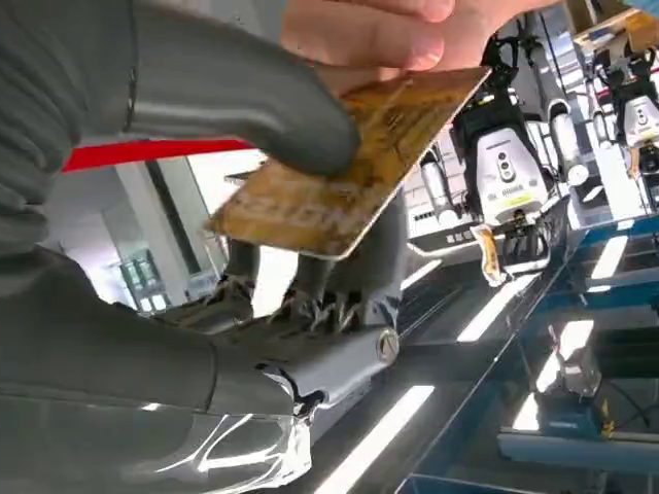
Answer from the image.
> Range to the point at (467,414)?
2.62 m.
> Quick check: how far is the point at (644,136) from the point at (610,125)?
My estimate is 0.37 m.
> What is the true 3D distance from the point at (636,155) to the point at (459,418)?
Just about 2.57 m.
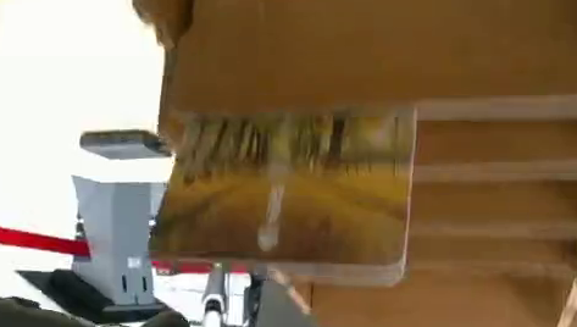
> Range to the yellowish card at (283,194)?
0.11 m.
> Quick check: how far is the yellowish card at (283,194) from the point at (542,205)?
My estimate is 0.08 m.
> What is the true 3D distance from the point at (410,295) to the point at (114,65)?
Just about 0.22 m.
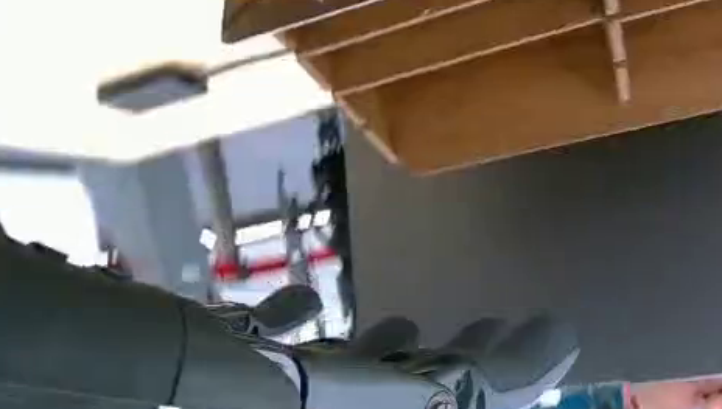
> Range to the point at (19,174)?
3.86 m.
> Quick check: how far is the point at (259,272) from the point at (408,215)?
My estimate is 1.94 m.
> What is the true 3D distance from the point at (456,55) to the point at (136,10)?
Just about 0.25 m.
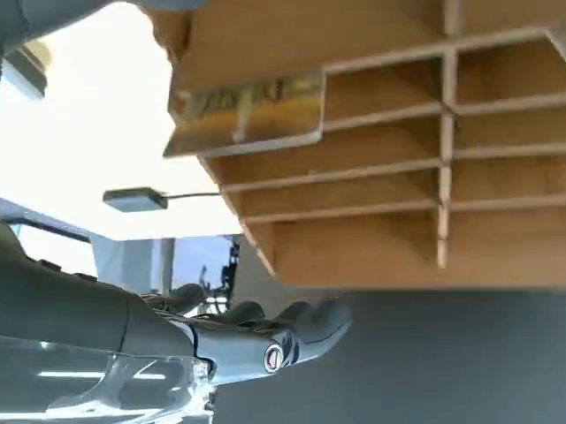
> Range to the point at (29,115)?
0.30 m.
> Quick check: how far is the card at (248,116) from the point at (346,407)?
My estimate is 0.22 m.
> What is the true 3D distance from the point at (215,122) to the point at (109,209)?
Just about 0.48 m.
